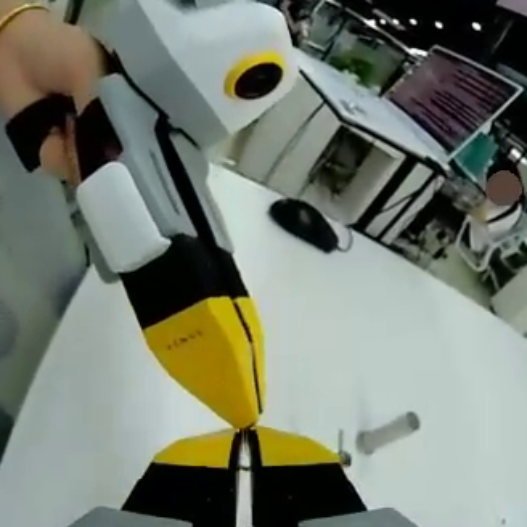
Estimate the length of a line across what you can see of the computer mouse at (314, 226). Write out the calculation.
Real size ≈ 10.7 cm
Edge pixels: (273, 204), (338, 240)
Size in pixels = √((338 − 273)² + (240 − 204)²) = 74 px
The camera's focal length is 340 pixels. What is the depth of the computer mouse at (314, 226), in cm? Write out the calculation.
Distance from the camera = focal length × real size / size in pixels = 340 × 10.7 / 74 = 49.2 cm
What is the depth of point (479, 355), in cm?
51.0
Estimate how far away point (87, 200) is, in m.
0.093
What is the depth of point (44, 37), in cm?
10.8
